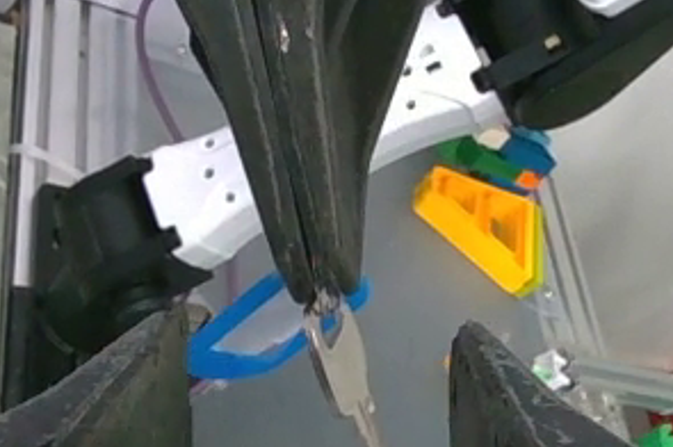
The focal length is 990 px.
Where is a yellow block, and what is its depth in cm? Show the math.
Position in the image: (477, 215)
Endpoints: (431, 170), (541, 265)
Size in the image = √((541 - 431)² + (265 - 170)²) = 145 px
Real size ≈ 13.7 cm
Distance from the camera = focal length · real size / size in the image = 990 · 13.7 / 145 = 93.5 cm
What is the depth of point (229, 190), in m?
0.537
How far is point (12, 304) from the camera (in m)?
0.635
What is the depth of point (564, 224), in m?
1.057
